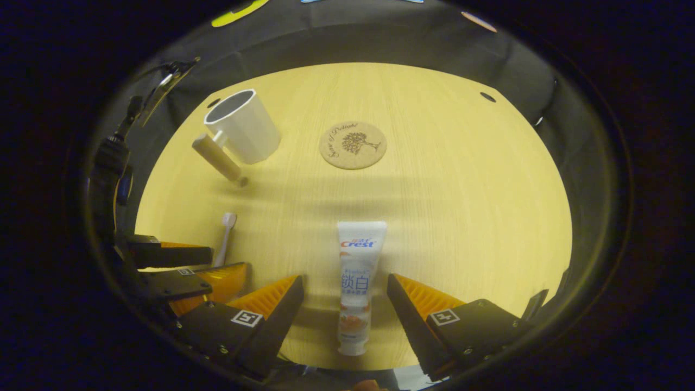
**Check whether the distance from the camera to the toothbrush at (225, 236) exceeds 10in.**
No.

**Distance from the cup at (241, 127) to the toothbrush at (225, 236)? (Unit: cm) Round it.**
15cm.

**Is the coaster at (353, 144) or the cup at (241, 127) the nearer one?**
The cup.

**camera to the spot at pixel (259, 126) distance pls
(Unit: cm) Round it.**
17cm.

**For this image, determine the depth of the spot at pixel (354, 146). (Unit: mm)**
218mm.

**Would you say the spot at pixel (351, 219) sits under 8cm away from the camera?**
No.

